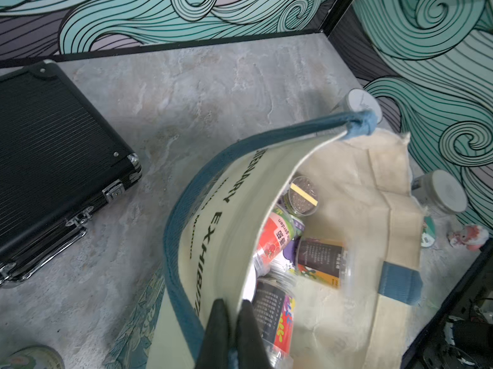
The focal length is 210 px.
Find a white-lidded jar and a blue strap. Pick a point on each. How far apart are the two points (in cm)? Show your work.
White-lidded jar: pixel (438, 191), depth ≈ 40.1 cm
Blue strap: pixel (400, 286), depth ≈ 26.2 cm
Offset across the image ≈ 21.3 cm
Depth offset = 40.1 - 26.2 = 13.9 cm
Straight-line distance = sqrt(offset across the image^2 + depth offset^2) = sqrt(21.3^2 + 13.9^2) = 25.4 cm
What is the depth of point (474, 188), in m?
0.556
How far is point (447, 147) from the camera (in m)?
0.572
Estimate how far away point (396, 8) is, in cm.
56.1
